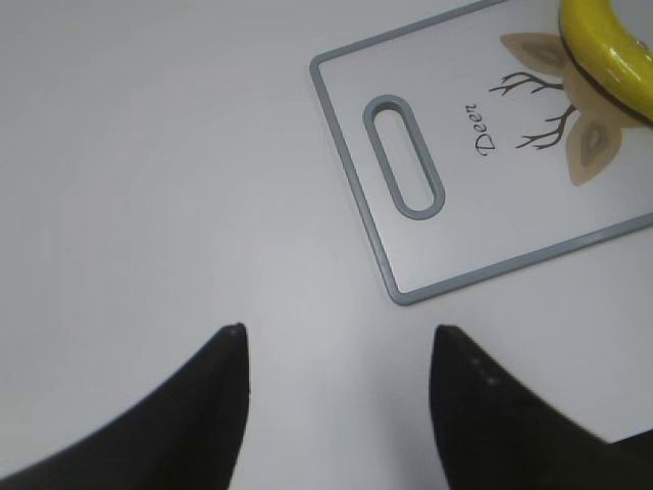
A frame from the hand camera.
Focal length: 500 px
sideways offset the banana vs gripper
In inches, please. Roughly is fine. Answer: 8 inches right.
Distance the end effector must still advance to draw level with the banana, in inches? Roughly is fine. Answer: 12 inches.
